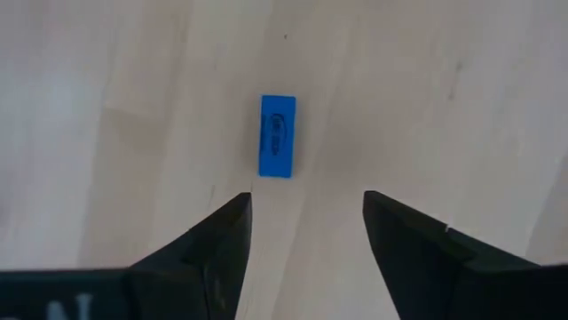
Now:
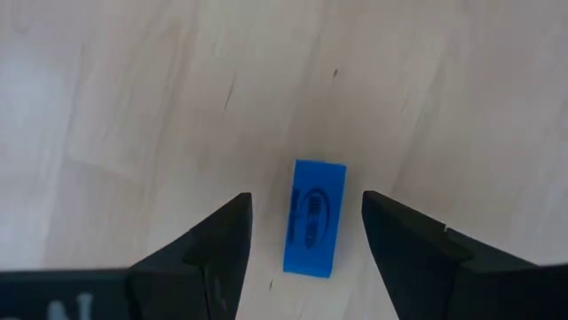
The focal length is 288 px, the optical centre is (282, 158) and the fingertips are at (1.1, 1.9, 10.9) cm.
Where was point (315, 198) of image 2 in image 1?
[276, 120]
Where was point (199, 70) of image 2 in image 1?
[195, 38]
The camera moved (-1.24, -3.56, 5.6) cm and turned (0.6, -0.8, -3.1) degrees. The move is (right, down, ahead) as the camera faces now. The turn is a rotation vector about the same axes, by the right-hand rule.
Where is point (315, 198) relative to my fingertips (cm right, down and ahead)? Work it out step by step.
Same point in image 1: (276, 120)
Lens distortion: small
Corrected for the turn = (276, 120) rotated by (-0.6, 0.8, 3.1) degrees = (282, 123)
Disparity in y = 123 - 198 = -75 px
Pixels from centre = 123 - 158 = -35 px
Depth = (focal length * move down - pixels from centre * move ahead) / disparity = (288 * (-3.56) - (-35) * 5.6) / (-75) = (-1025.28 - (-196)) / (-75) = -829.28 / (-75) = 11.1 cm
Right of the camera = (x - centre x) * depth / focal length = (315 - 282) * 11.1 / 288 = 1.3 cm
Down from the camera = (y - centre y) * depth / focal length = (198 - 158) * 11.1 / 288 = 1.5 cm
From the fingertips = (right, down, depth) - fingertips = (1.3, 1.5, 11.1) - (1.1, 1.9, 10.9) = (0.2, -0.4, 0.2) cm
Between the fingers? yes
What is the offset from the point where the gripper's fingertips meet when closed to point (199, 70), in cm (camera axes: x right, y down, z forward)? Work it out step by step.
Same point in image 1: (195, 38)
Lens distortion: small, but the shift is too small to rely on once the turn is undone
Estimated depth ~ 11.4 cm
Right of the camera = (x - centre x) * depth / focal length = (199 - 282) * 11.4 / 288 = -3.3 cm
Down from the camera = (y - centre y) * depth / focal length = (70 - 158) * 11.4 / 288 = -3.5 cm
From the fingertips = (right, down, depth) - fingertips = (-3.3, -3.5, 11.4) - (1.1, 1.9, 10.9) = (-4.4, -5.4, 0.5) cm
Between the fingers? no
